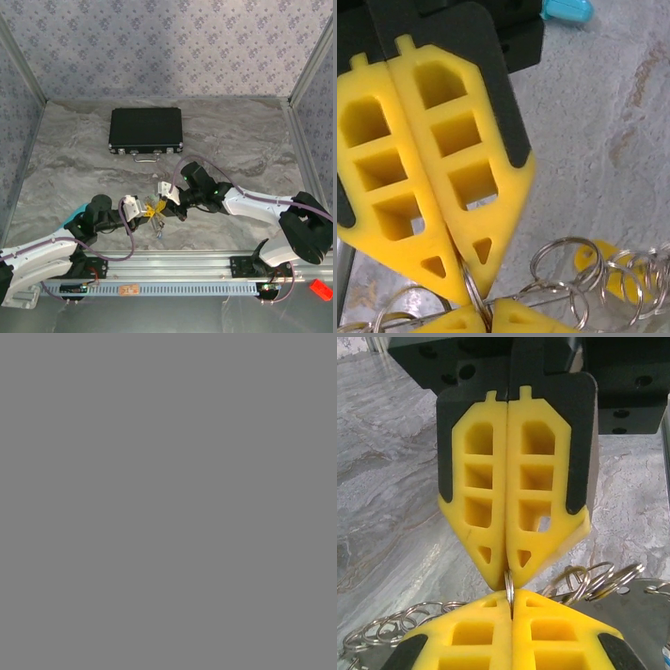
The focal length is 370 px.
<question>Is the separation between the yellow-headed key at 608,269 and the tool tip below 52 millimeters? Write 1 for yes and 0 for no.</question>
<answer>0</answer>
